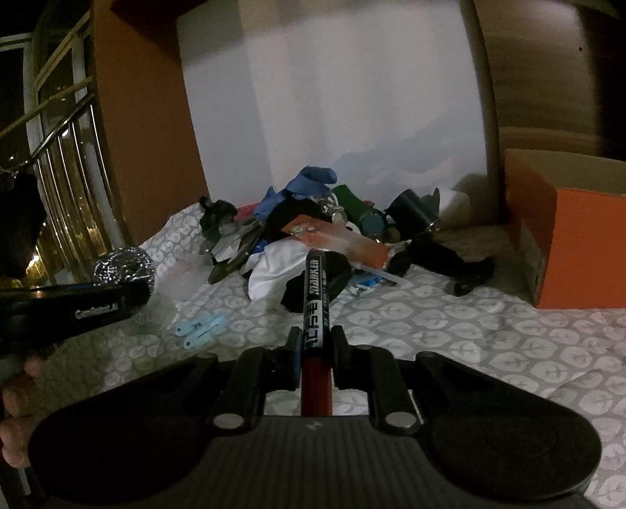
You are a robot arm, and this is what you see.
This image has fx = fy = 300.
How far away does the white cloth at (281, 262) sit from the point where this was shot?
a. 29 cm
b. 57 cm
a.
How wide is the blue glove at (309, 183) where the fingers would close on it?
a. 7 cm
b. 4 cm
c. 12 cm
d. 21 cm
b.
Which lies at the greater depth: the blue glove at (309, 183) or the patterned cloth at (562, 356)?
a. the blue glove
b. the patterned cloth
a.
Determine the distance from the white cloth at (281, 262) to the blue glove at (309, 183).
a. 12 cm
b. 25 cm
a.
